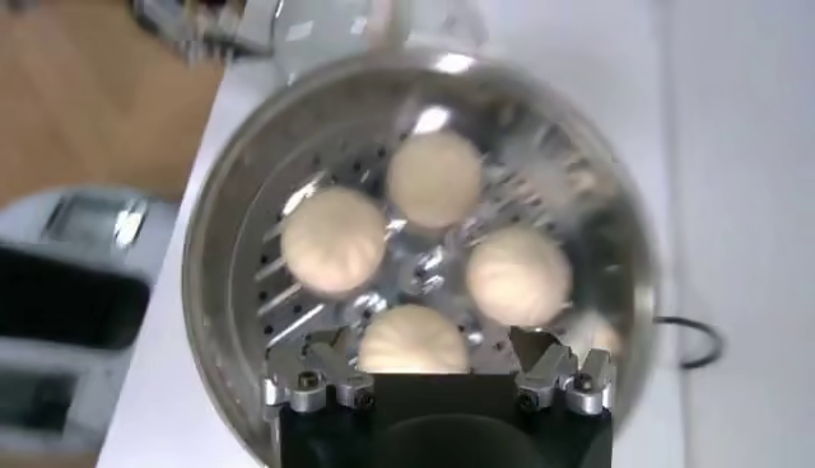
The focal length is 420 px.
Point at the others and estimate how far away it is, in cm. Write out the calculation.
Position in the image: (436, 178)
Edge pixels: (434, 131), (434, 227)
Size in the image = 227 - 131 = 96 px
Real size ≈ 7.3 cm
Distance = focal length * real size / size in the image = 420 * 7.3 / 96 = 31.9 cm
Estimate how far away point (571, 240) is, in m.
0.326
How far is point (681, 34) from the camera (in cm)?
60.4
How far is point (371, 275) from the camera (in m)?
0.297
